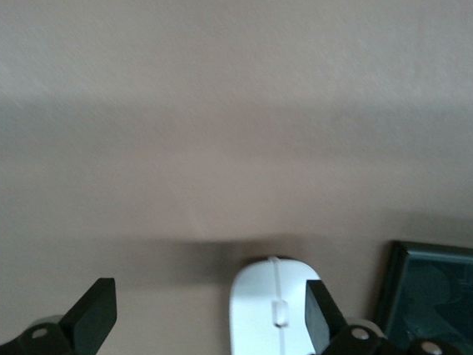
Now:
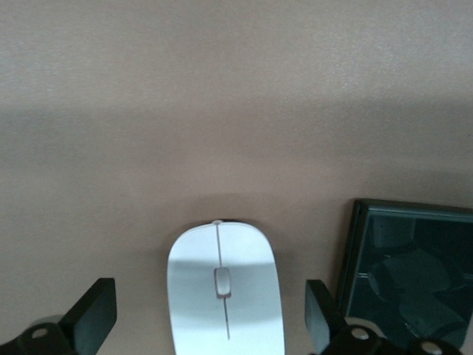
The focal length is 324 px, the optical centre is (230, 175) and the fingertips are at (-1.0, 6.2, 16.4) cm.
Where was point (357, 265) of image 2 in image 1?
[395, 301]
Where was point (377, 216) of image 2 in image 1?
[416, 259]
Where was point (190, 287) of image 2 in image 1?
[251, 317]
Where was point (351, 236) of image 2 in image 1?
[389, 274]
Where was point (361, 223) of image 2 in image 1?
[400, 264]
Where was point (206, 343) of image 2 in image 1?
out of view
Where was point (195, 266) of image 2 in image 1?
[255, 298]
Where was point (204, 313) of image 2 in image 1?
[263, 340]
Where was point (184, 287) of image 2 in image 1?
[245, 317]
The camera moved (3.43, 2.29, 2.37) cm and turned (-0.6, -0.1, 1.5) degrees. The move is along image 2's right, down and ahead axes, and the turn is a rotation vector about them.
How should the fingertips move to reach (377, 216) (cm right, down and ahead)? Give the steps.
Match in image 1: (416, 259)
Lens distortion: small
Without the rotation = (416, 259) rotated by (0.6, 0.1, -1.5) degrees = (418, 251)
Parallax in x = 418 - 377 = 41 px
Pixels from centre = 418 - 230 = 188 px
Depth = (focal length * move right - pixels from centre * move ahead) / parallax = (324 * 3.43 - 188 * 2.37) / 41 = (1111.32 - 445.56) / 41 = 665.76 / 41 = 16.2 cm
Right of the camera = (x - centre x) * depth / focal length = (377 - 230) * 16.2 / 324 = 7.4 cm
Down from the camera = (y - centre y) * depth / focal length = (216 - 175) * 16.2 / 324 = 2.0 cm
From the fingertips = (right, down, depth) - fingertips = (7.4, 2.0, 16.2) - (-1.0, 6.2, 16.4) = (8.4, -4.2, -0.2) cm
Between the fingers? no
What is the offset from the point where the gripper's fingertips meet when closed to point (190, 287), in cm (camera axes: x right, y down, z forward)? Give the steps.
Match in image 1: (251, 317)
Lens distortion: small
Without the rotation = (251, 317) rotated by (0.6, 0.1, -1.5) degrees = (255, 312)
Parallax in x = 255 - 190 = 65 px
Pixels from centre = 255 - 230 = 25 px
Depth = (focal length * move right - pixels from centre * move ahead) / parallax = (324 * 3.43 - 25 * 2.37) / 65 = (1111.32 - 59.25) / 65 = 1052.07 / 65 = 16.2 cm
Right of the camera = (x - centre x) * depth / focal length = (190 - 230) * 16.2 / 324 = -2.0 cm
Down from the camera = (y - centre y) * depth / focal length = (287 - 175) * 16.2 / 324 = 5.6 cm
From the fingertips = (right, down, depth) - fingertips = (-2.0, 5.6, 16.2) - (-1.0, 6.2, 16.4) = (-1.0, -0.6, -0.2) cm
Between the fingers? yes
